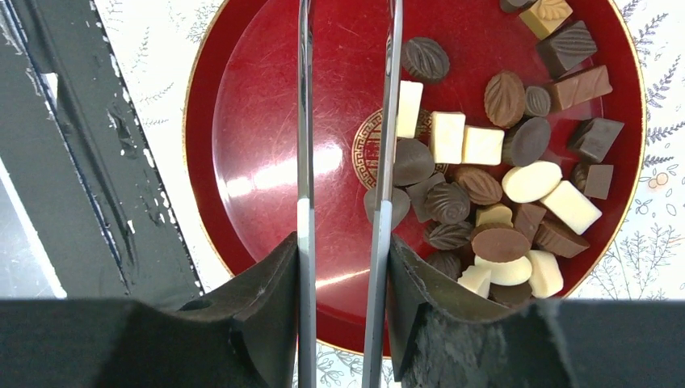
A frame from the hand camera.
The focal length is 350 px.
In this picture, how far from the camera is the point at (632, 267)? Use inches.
Approximately 10.3 inches.

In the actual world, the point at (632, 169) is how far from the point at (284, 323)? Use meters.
Approximately 0.242 meters.

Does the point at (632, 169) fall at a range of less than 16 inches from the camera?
Yep.

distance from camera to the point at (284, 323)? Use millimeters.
Approximately 97 millimeters.

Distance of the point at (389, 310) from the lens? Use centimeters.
Approximately 11.9 centimeters.

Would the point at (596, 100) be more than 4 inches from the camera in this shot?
Yep.

